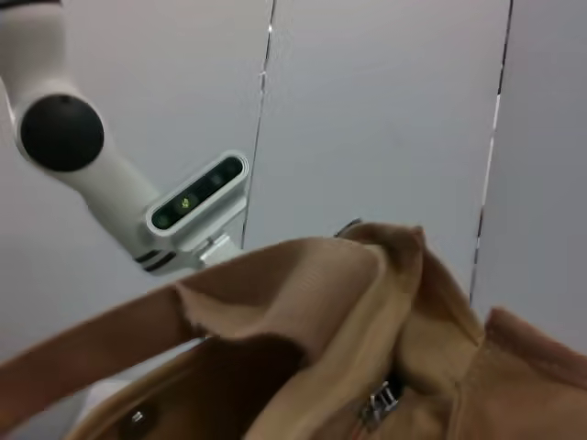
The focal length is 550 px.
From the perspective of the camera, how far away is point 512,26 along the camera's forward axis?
3.156 ft

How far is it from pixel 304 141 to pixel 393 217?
7.87 inches

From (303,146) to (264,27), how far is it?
0.19m

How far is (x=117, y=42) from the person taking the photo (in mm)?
818

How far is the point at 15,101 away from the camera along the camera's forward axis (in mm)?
448

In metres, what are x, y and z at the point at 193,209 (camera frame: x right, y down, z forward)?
(-0.071, -0.008, 0.367)

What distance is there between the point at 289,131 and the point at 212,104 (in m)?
0.13

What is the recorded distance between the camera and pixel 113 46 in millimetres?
817

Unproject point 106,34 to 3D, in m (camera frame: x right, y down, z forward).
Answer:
(-0.280, -0.272, 0.814)

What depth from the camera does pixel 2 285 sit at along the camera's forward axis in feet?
2.59

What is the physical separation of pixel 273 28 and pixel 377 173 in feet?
0.93

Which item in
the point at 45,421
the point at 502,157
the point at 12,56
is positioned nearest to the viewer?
the point at 12,56

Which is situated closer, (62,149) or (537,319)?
(62,149)

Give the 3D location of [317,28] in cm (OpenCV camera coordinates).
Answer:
(2.8, -30.6, 88.7)

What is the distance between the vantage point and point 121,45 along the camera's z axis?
820 millimetres

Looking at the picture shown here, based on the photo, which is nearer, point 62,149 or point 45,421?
point 62,149

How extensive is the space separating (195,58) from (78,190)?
0.44m

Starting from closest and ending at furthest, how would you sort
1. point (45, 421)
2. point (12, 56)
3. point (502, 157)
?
point (12, 56), point (45, 421), point (502, 157)

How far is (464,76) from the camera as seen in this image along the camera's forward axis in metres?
0.95

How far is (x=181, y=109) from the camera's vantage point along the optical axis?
0.84 metres

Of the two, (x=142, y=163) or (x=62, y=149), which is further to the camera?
(x=142, y=163)

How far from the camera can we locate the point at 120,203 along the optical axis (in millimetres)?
476

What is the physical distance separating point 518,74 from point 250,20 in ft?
1.47
